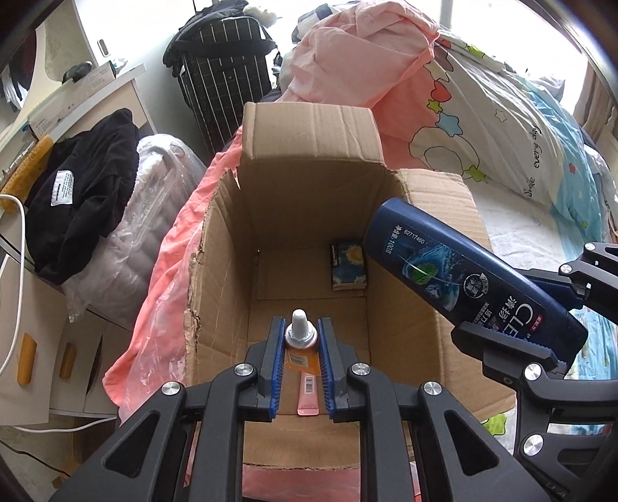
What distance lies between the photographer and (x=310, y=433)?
0.602 feet

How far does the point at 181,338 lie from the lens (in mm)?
237

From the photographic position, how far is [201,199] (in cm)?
36.2

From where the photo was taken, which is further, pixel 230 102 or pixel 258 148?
pixel 230 102

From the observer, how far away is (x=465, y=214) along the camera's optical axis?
18.1cm

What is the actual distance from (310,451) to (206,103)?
36.52 inches

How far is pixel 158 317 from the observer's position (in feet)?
0.772

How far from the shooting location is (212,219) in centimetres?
18.5

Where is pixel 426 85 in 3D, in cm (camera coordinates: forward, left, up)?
(31.8, -24.8, 35.2)

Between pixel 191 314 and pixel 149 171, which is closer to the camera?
pixel 191 314

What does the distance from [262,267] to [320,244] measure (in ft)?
0.288

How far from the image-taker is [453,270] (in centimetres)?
9.2

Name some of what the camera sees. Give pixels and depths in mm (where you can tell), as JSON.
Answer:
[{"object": "grey-white nozzle cap", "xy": [299, 334], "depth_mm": 102}, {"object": "small blue-and-yellow printed carton", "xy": [348, 267], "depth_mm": 304}, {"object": "rumpled pink sheet", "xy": [359, 50]}, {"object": "star-patterned quilt", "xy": [502, 128]}]

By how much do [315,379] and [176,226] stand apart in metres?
0.296

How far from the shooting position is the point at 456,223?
0.577 ft

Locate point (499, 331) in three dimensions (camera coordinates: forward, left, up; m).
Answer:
(0.073, -0.087, -0.029)

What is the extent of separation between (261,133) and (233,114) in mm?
671

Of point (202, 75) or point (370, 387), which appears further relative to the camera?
point (202, 75)
